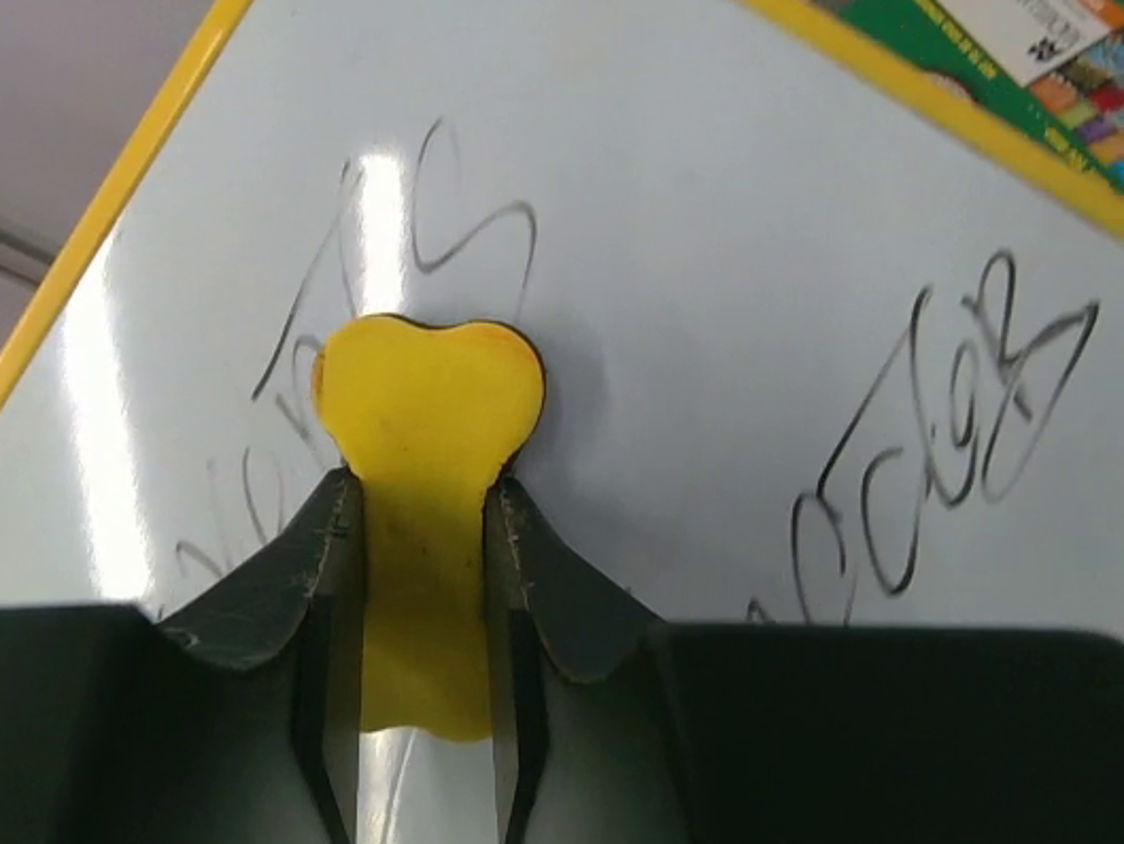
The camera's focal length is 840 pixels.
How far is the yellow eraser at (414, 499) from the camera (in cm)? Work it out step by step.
Real span ≈ 6.8 cm
Edges: (390, 726), (434, 327)
Span in the image = sqrt((434 - 390)^2 + (726 - 327)^2) = 401 px
Depth = focal length * real span / span in the image = 840 * 6.8 / 401 = 14.2 cm
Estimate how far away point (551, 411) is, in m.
0.15
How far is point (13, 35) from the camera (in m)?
0.39
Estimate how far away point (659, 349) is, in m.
0.15
